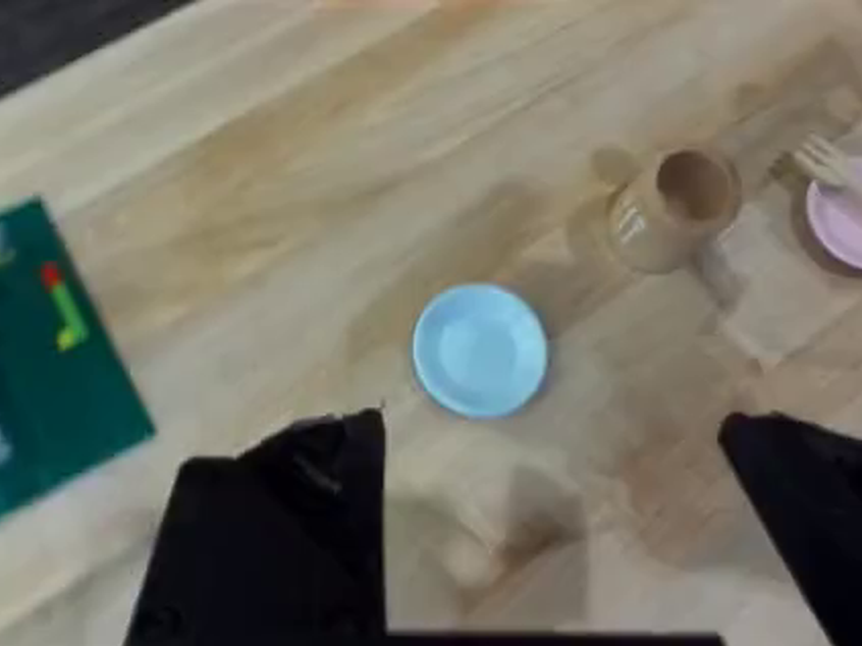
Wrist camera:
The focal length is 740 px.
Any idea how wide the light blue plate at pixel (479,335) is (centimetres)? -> 7.9 cm
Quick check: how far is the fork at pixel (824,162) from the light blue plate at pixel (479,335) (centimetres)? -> 26.0 cm
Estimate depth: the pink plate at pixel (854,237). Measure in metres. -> 0.480 m
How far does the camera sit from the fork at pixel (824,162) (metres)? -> 0.483 m
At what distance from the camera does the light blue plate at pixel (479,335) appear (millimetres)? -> 442 mm
